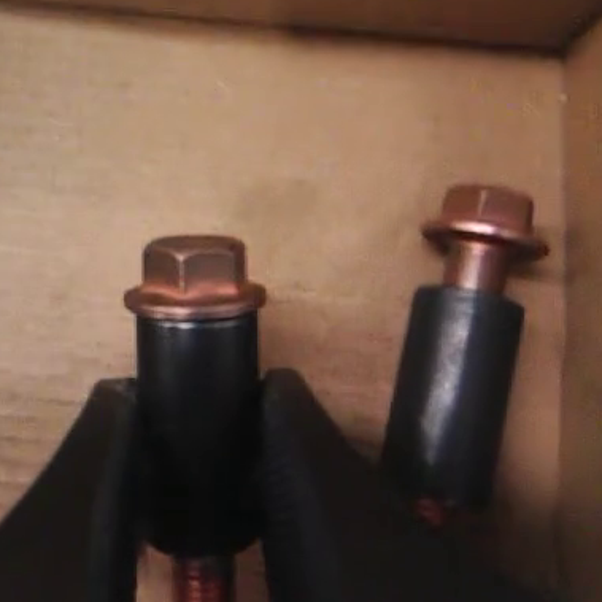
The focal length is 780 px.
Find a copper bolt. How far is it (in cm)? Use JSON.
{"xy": [483, 231], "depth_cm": 13.4}
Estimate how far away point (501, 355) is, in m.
0.134
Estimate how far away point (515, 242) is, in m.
0.134
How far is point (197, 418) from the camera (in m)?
0.107
